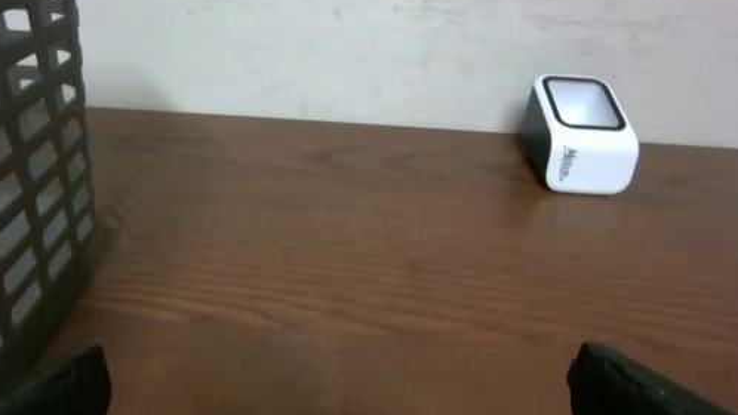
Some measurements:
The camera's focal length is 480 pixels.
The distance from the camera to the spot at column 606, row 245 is 17 inches.
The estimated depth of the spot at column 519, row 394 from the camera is 12 inches.
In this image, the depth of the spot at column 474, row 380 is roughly 12 inches.
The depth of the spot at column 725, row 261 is 17 inches.
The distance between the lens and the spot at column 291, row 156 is 21 inches.
